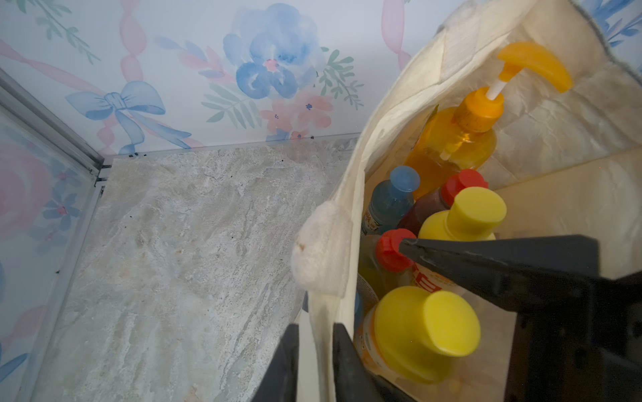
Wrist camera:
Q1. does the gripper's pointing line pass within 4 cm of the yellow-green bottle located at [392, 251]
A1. Nope.

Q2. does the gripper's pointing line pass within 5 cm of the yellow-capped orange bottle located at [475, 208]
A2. Nope.

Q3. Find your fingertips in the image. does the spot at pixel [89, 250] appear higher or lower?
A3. Higher.

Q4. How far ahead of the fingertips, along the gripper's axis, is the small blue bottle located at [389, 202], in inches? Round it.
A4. 7 in.

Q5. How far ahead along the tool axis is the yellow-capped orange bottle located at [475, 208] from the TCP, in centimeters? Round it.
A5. 7 cm.

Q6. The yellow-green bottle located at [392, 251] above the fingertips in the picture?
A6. Yep.

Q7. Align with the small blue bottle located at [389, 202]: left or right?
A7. Right.

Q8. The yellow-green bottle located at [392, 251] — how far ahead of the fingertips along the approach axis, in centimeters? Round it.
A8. 8 cm.

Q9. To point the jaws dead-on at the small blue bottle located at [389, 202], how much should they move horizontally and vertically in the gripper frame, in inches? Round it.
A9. Right: 3 in / down: 1 in.

